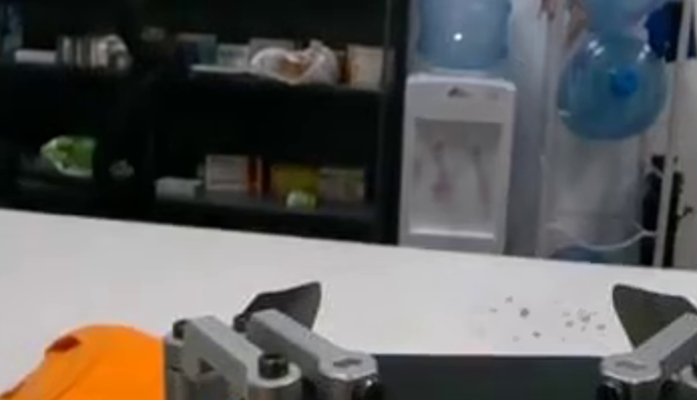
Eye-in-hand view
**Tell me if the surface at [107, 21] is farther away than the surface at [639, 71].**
yes

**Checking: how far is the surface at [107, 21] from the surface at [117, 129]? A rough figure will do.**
0.9 m

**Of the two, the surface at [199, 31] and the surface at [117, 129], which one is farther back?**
the surface at [199, 31]

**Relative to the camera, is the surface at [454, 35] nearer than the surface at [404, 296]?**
no

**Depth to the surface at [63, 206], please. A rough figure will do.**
1.6 m

